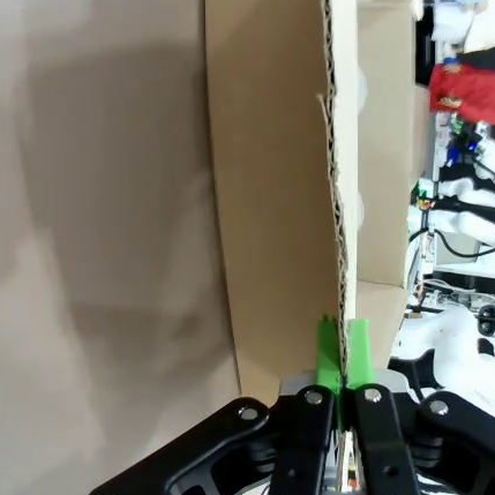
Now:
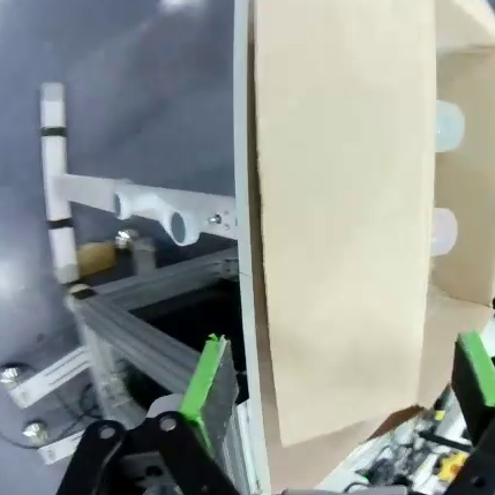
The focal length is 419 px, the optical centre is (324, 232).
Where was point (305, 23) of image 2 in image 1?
out of view
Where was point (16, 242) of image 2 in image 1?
out of view
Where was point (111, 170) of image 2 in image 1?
out of view
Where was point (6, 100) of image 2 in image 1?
out of view
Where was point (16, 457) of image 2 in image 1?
out of view
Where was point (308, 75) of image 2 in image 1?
out of view
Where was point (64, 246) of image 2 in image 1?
out of view
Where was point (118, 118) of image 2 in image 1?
out of view
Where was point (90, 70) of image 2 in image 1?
out of view
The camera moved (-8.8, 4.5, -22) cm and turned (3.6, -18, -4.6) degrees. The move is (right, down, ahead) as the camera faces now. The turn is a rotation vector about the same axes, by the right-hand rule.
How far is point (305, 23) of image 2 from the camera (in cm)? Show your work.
Match in image 1: out of view, so can't triangulate
Estimated depth ≈ 23.9 cm
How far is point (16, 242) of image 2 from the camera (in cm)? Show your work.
Match in image 1: out of view, so can't triangulate
Estimated depth ≈ 66.6 cm
